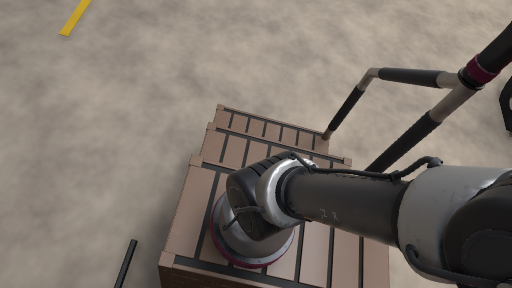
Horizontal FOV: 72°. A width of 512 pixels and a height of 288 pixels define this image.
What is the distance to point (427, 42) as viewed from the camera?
8.657ft

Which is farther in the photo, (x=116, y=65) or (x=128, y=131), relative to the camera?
(x=116, y=65)

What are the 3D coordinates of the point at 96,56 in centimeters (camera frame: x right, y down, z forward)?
(-88.4, -48.5, 197.0)

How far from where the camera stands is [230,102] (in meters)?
2.001

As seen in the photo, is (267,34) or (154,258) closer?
(154,258)

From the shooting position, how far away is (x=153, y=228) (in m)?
1.575

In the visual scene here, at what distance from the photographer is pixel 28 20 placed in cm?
199.7

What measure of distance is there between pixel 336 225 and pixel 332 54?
2119 millimetres

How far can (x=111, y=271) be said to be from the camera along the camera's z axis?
145.6 centimetres

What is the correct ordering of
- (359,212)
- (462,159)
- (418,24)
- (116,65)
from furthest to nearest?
(418,24) > (462,159) > (116,65) > (359,212)

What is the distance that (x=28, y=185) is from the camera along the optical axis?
1557 mm

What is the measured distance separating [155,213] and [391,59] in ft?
6.119

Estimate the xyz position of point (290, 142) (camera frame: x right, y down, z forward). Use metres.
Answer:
(0.142, -0.006, 1.468)

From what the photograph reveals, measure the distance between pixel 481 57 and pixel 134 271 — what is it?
141.6cm

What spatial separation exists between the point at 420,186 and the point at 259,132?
118.5 centimetres

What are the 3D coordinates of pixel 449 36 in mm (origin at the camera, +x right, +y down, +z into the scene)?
(1487, -826, 2732)

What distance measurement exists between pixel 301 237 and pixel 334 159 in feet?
1.513

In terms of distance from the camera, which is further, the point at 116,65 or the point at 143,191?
the point at 116,65

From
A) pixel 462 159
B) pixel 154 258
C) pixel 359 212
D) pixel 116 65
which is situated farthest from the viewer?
pixel 462 159

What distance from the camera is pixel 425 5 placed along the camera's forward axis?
9.429 feet

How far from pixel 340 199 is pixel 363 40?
92.66 inches

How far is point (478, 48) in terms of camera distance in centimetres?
273.1

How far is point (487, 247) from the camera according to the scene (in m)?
0.216
